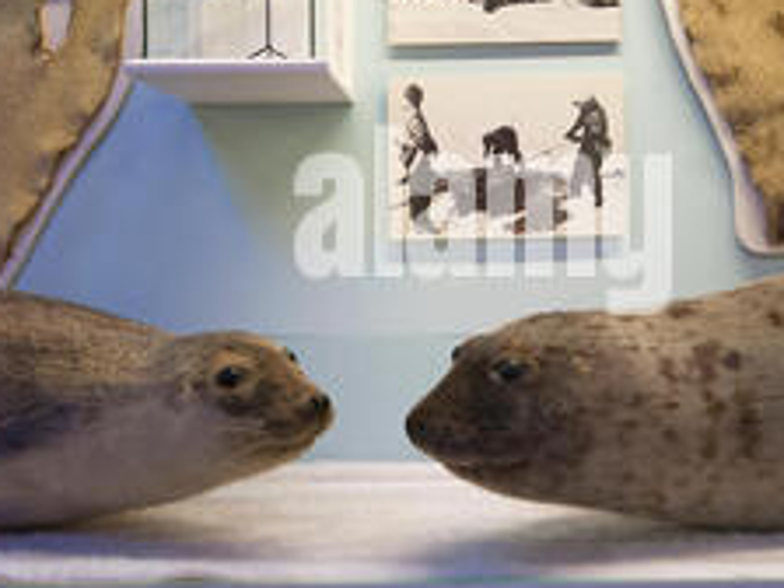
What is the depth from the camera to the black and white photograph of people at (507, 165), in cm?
164.0
